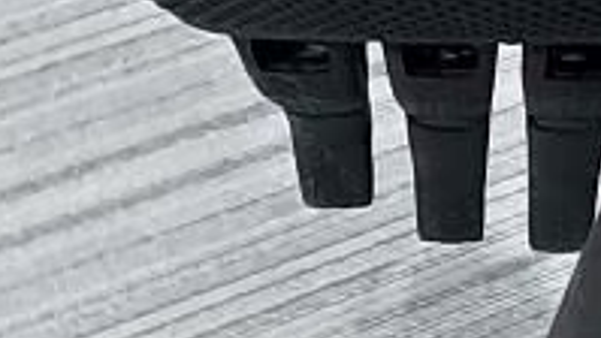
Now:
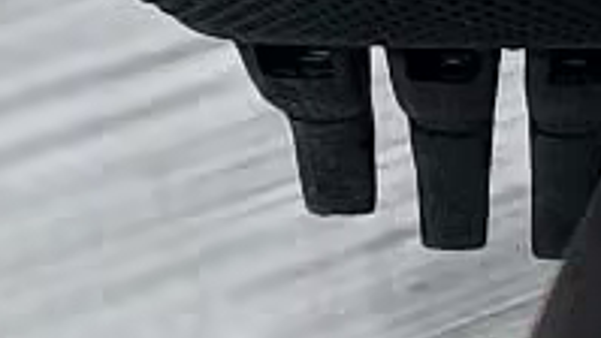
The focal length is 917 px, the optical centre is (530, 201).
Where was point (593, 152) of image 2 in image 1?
on the gripper
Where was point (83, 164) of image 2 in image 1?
[206, 204]
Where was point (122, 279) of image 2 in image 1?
[246, 312]
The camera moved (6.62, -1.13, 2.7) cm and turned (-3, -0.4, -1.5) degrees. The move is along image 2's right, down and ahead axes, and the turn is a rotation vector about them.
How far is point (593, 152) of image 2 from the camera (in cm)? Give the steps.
In image 1: it moves with the camera, so can't triangulate
Depth by eye ≈ 13.6 cm
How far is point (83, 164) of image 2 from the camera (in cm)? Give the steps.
In image 1: (206, 204)
Lens distortion: small
Without the rotation = (206, 204) rotated by (3, 0.4, 1.5) degrees = (213, 148)
Shift in x = 213 - 83 = 130 px
Pixels from centre = 213 - 530 = -317 px
Depth = (focal length × move right - pixels from centre × move ahead) / shift = (917 × 6.62 - (-317) × 2.7) / 130 = (6070.54 - (-855.9)) / 130 = 6926.44 / 130 = 53.3 cm
